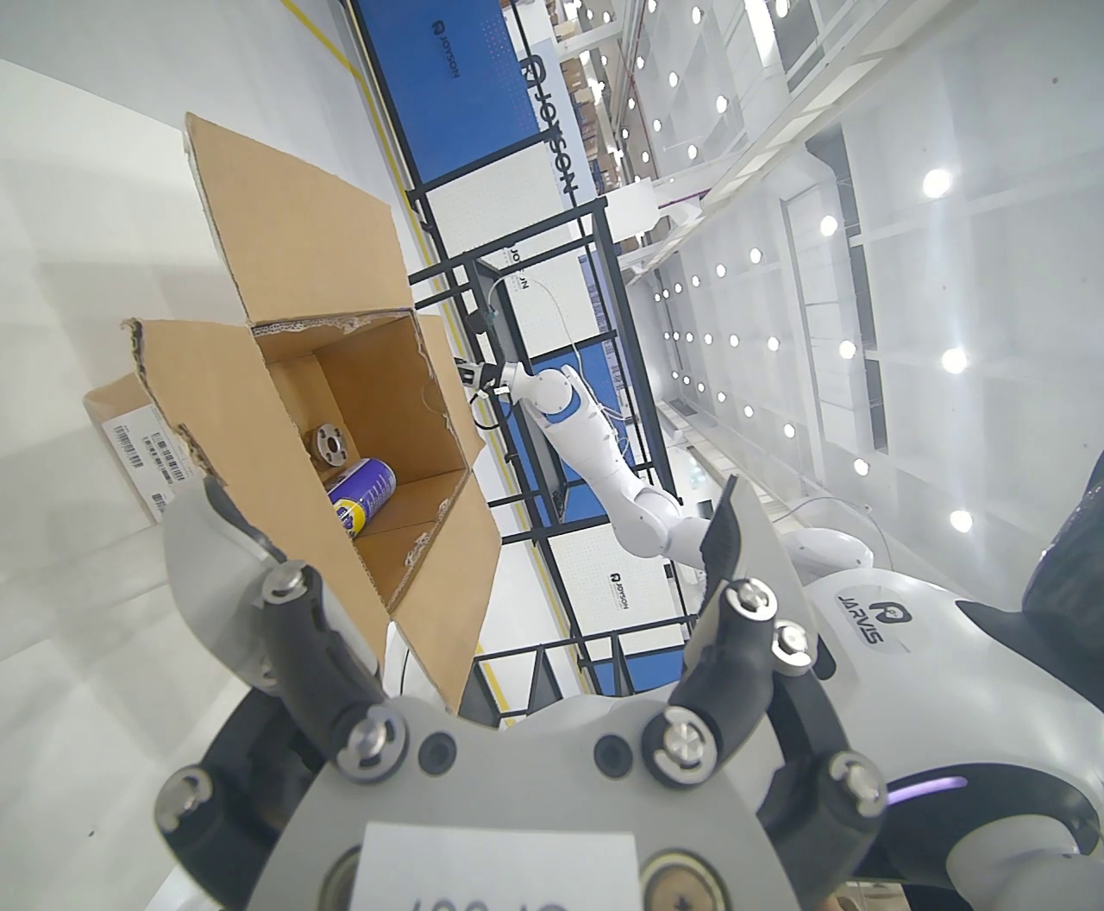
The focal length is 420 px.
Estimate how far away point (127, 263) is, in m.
0.336
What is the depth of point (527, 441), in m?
1.152
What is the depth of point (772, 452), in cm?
562.4
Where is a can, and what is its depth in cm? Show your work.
Location: (364, 488)
Endpoints: (345, 477), (379, 511)
Span in the image = √((379 - 345)² + (511 - 477)²) = 48 px
Real span ≈ 5.6 cm
Distance = focal length · real span / span in the image = 420 · 5.6 / 48 = 49.0 cm
